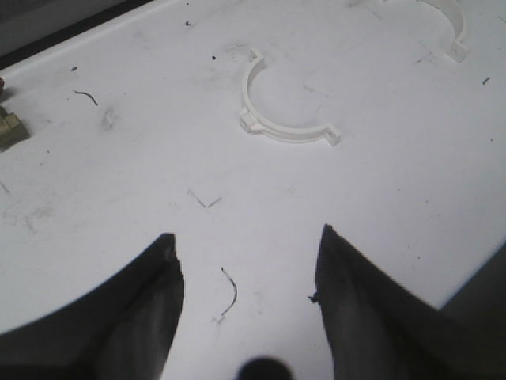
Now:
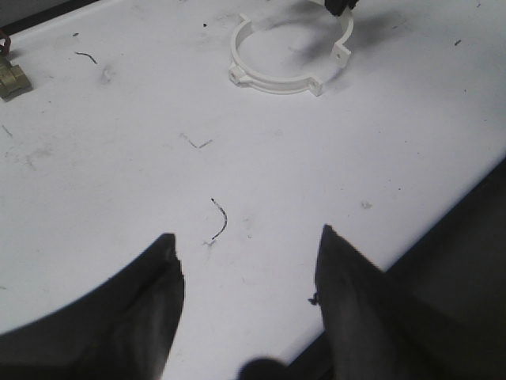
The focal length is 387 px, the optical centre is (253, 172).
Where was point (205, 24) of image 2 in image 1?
[213, 57]
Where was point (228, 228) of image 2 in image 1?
[238, 302]
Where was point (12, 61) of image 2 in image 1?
[6, 103]
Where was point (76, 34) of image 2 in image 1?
[74, 68]
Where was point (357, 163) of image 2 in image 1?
[375, 227]
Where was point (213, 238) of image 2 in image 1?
[223, 314]
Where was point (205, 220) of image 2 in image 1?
[215, 294]
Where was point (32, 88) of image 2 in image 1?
[28, 135]
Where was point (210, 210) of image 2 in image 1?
[219, 281]
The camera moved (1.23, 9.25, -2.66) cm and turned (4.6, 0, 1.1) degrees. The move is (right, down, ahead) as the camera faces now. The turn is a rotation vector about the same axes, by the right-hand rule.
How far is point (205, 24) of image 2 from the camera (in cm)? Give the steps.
In image 1: (213, 57)
Lens distortion: small
Without the rotation = (213, 57) rotated by (-4.6, 0, -1.1) degrees = (212, 91)
Parallax in y = 91 - 24 = 67 px
Pixels from centre = 91 - 172 = -81 px
Depth = (focal length * move down - pixels from centre * move ahead) / parallax = (387 * 9.25 - (-81) * (-2.66)) / 67 = (3579.75 - 215.46) / 67 = 3364.29 / 67 = 50.2 cm
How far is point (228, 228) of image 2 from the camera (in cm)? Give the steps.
In image 1: (238, 302)
Lens distortion: small
Without the rotation = (238, 302) rotated by (-4.6, 0, -1.1) degrees = (240, 338)
Parallax in y = 338 - 228 = 110 px
Pixels from centre = 338 - 172 = 166 px
Depth = (focal length * move down - pixels from centre * move ahead) / parallax = (387 * 9.25 - 166 * (-2.66)) / 110 = (3579.75 - (-441.56)) / 110 = 4021.31 / 110 = 36.6 cm
